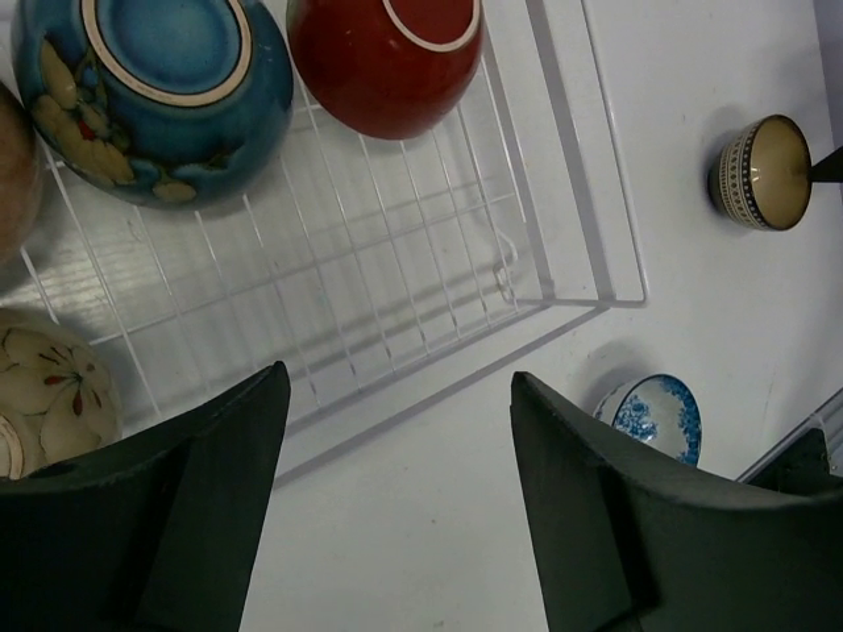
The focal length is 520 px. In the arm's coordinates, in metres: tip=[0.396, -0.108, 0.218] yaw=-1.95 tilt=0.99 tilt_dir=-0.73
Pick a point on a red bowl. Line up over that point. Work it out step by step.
Red bowl: pixel (387, 65)
Spot straight below the gripper: (262, 350)
Gap right in the image ≈ 0.038 m
Gap up in the image ≈ 0.150 m
Image right, in the arm's axes = (cos(yaw), sin(yaw)) = (cos(-1.95), sin(-1.95)) = (-0.370, -0.929)
Image up, in the arm's axes = (-sin(yaw), cos(yaw)) = (0.929, -0.370)
Move = gap right × image right + gap up × image up = 0.038 × (-0.370, -0.929) + 0.150 × (0.929, -0.370) = (0.125, -0.091) m
Goal = tip + move = (0.396, -0.108) + (0.125, -0.091) = (0.521, -0.199) m
Length of the move = √(0.125² + (-0.091)²) = 0.155 m
Lined up before the move (within 0.02 m)? 0.155 ≥ 0.02, so no
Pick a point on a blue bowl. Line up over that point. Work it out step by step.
Blue bowl: pixel (160, 98)
Spot straight below the gripper: (262, 350)
Gap right in the image ≈ -0.064 m
Gap up in the image ≈ 0.105 m
Image right, in the arm's axes = (cos(yaw), sin(yaw)) = (cos(-1.95), sin(-1.95)) = (-0.370, -0.929)
Image up, in the arm's axes = (-sin(yaw), cos(yaw)) = (0.929, -0.370)
Move = gap right × image right + gap up × image up = -0.064 × (-0.370, -0.929) + 0.105 × (0.929, -0.370) = (0.121, 0.021) m
Goal = tip + move = (0.396, -0.108) + (0.121, 0.021) = (0.517, -0.087) m
Length of the move = √(0.121² + 0.021²) = 0.123 m
Lined up before the move (within 0.02 m)? 0.123 ≥ 0.02, so no
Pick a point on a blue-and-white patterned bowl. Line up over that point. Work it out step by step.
Blue-and-white patterned bowl: pixel (653, 408)
Spot straight below the gripper: (262, 350)
Gap right in the image ≈ 0.347 m
Gap up in the image ≈ -0.054 m
Image right, in the arm's axes = (cos(yaw), sin(yaw)) = (cos(-1.95), sin(-1.95)) = (-0.370, -0.929)
Image up, in the arm's axes = (-sin(yaw), cos(yaw)) = (0.929, -0.370)
Move = gap right × image right + gap up × image up = 0.347 × (-0.370, -0.929) + (-0.054) × (0.929, -0.370) = (-0.179, -0.302) m
Goal = tip + move = (0.396, -0.108) + (-0.179, -0.302) = (0.217, -0.410) m
Length of the move = √((-0.179)² + (-0.302)²) = 0.351 m
Lined up before the move (within 0.02 m)? 0.351 ≥ 0.02, so no
